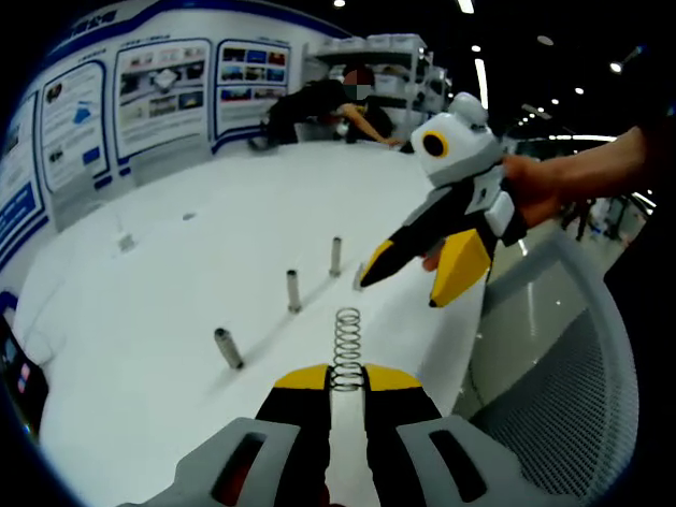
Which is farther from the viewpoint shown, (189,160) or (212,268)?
(189,160)

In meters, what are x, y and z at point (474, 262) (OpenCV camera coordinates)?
(0.083, 0.005, 0.121)

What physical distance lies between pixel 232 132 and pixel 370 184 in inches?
80.37

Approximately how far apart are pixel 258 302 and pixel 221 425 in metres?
0.16

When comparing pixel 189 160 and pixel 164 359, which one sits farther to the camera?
pixel 189 160

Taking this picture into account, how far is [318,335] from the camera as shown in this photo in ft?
0.79

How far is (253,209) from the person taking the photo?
48.6 centimetres

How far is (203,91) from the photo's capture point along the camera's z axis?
144.5cm

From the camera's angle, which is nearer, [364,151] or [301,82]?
[364,151]

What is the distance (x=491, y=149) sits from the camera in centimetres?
15.0

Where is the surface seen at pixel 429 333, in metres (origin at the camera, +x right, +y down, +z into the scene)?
(0.110, 0.096, 0.247)

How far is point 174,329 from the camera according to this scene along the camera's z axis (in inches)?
8.52

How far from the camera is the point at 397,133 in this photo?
221.1 centimetres

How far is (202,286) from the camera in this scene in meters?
0.28

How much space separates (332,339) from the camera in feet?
0.78

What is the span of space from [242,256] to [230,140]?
2254mm

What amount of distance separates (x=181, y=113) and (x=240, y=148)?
83.3 cm

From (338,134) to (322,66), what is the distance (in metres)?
1.85

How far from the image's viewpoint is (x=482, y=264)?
0.402 ft

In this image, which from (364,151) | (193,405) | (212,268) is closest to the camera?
(193,405)

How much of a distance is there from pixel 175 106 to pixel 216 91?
44.0 centimetres

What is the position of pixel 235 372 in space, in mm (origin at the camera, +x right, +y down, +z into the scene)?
(-103, 119, 191)

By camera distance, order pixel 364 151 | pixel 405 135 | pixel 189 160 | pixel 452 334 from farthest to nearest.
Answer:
pixel 405 135, pixel 364 151, pixel 189 160, pixel 452 334
